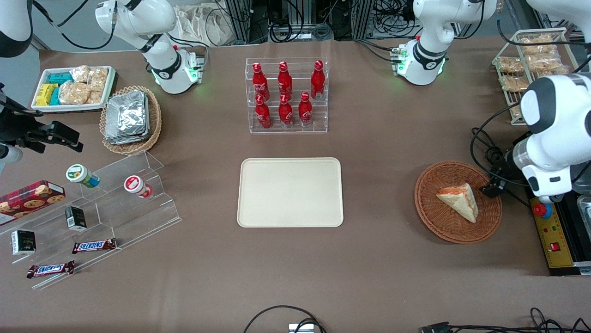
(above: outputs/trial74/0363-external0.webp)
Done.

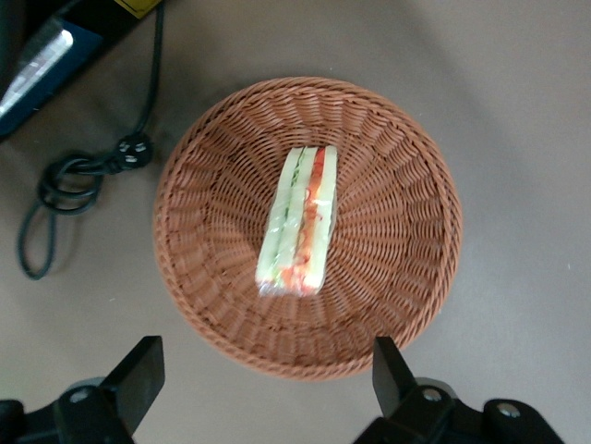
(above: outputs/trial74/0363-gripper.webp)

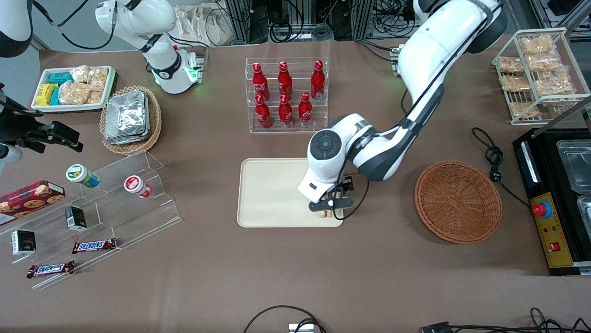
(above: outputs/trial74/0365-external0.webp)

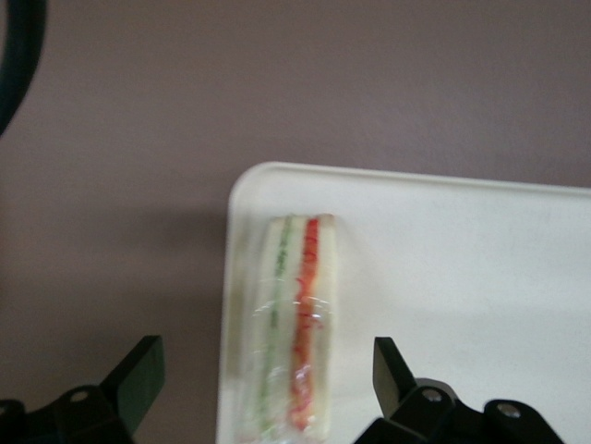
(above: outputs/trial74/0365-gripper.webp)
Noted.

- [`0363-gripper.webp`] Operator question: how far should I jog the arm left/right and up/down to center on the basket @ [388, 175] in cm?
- right by 10.5 cm, up by 7.0 cm
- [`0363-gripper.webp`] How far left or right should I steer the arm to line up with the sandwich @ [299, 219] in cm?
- right by 1.4 cm
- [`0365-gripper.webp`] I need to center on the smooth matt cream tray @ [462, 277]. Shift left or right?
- right
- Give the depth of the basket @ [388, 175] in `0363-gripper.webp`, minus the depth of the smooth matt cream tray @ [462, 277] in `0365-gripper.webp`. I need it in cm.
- 9.2 cm
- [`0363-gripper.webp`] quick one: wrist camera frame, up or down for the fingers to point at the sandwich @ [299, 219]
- up
